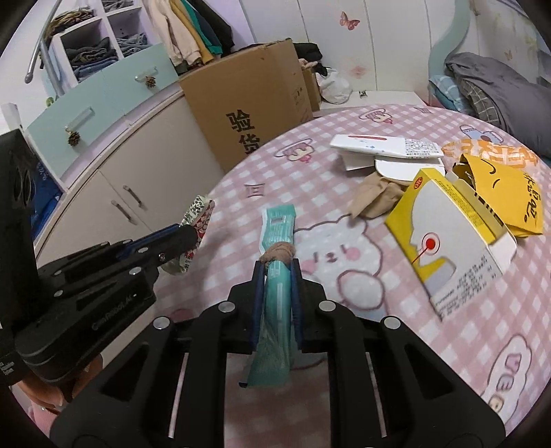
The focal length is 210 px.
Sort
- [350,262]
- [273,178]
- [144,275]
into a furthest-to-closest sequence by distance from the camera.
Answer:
[273,178], [350,262], [144,275]

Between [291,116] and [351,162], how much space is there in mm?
650

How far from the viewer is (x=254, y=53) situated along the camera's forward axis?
57.0 cm

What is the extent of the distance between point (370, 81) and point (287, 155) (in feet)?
4.190

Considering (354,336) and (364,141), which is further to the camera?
(364,141)

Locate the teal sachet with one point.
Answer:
[277,237]

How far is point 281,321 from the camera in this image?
0.308 feet

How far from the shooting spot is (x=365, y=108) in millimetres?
298

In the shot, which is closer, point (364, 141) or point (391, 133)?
point (364, 141)

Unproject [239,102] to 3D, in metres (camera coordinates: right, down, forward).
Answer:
(-0.148, -0.431, 0.751)

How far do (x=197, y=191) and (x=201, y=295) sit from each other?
0.862 metres

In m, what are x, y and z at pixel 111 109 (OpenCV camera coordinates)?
(-0.632, -0.395, 0.553)

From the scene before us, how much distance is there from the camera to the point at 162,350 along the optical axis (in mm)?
52

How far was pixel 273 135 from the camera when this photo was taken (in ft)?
2.761

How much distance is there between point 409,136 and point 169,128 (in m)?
0.850

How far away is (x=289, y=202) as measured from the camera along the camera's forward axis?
0.662 feet

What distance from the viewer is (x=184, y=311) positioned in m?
0.152

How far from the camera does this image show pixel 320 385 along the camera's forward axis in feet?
0.306
